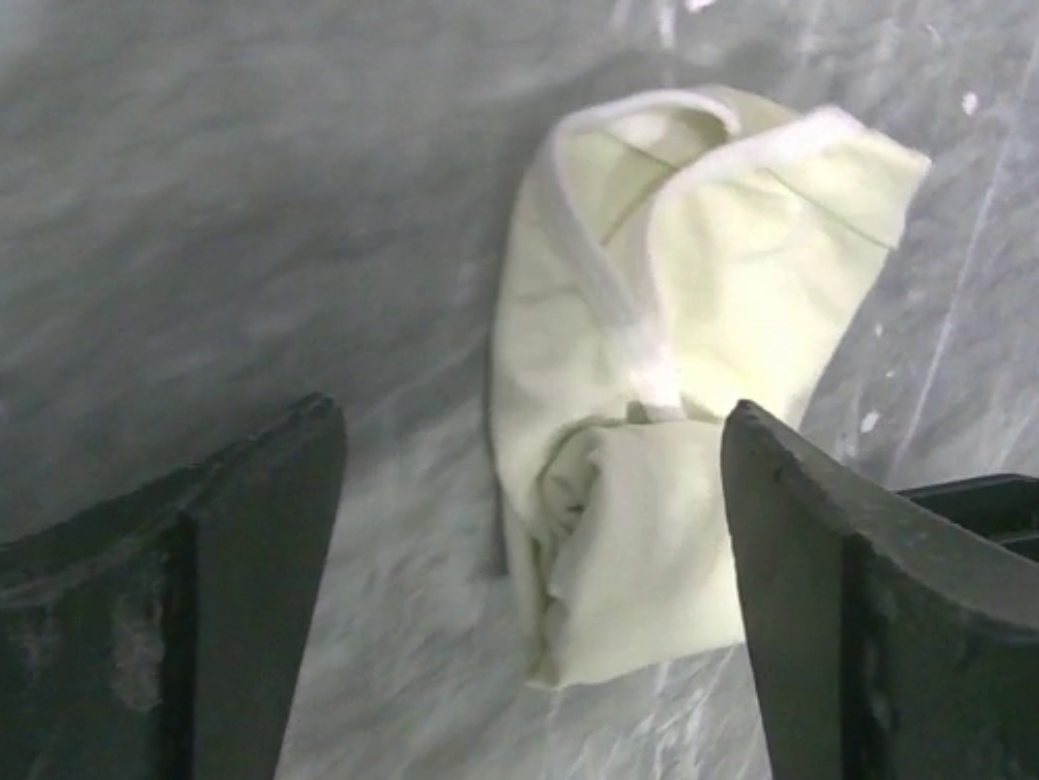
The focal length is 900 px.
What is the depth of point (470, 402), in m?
0.171
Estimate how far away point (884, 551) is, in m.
0.082
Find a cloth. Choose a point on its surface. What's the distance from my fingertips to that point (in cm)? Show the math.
Where the fingertips would meet: pixel (525, 410), depth ≈ 14.9 cm
Cloth: pixel (708, 218), depth ≈ 17.9 cm
Forward = object depth - fingertip depth = 17.9 - 14.9 = 3.0 cm
Right of the fingertips ≈ 3.5 cm
Down from the fingertips ≈ -3.5 cm
Distance = √(forward² + right² + down²) = √(3.0² + 3.5² + (-3.5)²) = 5.8 cm
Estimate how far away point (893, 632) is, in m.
0.073
